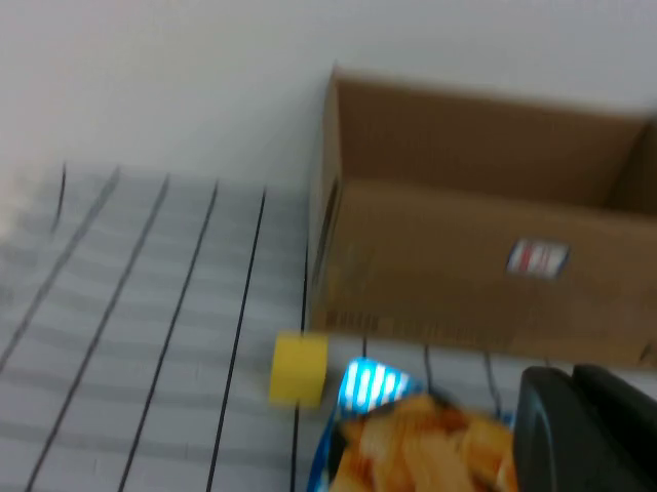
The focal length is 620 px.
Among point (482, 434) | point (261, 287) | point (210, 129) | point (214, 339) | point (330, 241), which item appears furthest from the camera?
point (210, 129)

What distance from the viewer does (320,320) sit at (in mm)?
468

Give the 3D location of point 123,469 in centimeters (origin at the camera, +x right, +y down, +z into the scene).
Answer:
(-11.9, 12.5, 37.1)

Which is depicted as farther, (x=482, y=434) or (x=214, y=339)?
(x=214, y=339)

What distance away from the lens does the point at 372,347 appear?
0.49 meters

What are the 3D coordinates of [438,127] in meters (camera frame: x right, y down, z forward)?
(0.107, -0.124, 0.585)

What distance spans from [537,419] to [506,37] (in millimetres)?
511

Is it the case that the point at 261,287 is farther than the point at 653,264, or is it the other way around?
the point at 261,287

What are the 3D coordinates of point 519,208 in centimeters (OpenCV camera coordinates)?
(12.4, -3.3, 39.8)

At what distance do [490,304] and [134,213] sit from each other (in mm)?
335

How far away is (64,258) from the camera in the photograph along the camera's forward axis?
1.692ft

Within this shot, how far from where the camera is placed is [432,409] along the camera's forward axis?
0.39m

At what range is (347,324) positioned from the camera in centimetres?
46.9

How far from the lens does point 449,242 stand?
0.41 meters

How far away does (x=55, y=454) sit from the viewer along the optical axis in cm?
37.2

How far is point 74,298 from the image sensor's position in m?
0.48

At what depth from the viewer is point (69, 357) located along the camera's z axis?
434 millimetres

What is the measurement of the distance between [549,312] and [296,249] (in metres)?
0.23

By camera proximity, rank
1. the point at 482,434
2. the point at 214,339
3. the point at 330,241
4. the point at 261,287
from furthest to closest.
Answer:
the point at 261,287 → the point at 214,339 → the point at 330,241 → the point at 482,434

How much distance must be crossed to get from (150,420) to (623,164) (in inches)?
19.39

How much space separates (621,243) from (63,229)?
0.45 metres

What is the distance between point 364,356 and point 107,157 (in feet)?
1.10

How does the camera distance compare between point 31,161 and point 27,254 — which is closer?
point 27,254
